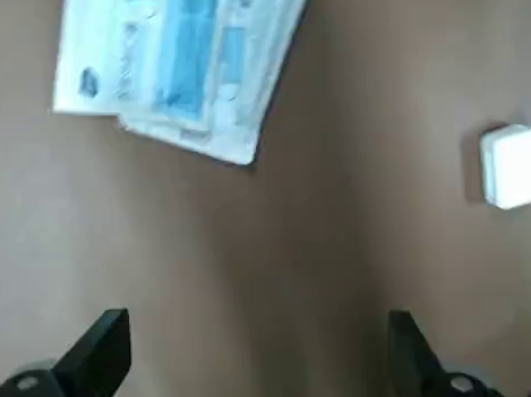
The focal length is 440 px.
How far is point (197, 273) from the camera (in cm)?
51.4
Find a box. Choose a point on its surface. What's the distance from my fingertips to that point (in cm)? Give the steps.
Where the fingertips would meet: pixel (261, 318), depth ≈ 15.6 cm
Box: pixel (512, 165), depth ≈ 60.1 cm
Ahead = object depth − fingertip depth = 60.1 − 15.6 = 44.5 cm
Right of the fingertips ≈ 32.1 cm
Down from the fingertips ≈ -6.5 cm
Distance = √(ahead² + right² + down²) = √(44.5² + 32.1² + (-6.5)²) = 55.3 cm
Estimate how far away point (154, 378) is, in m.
0.524
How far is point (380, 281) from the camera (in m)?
0.618
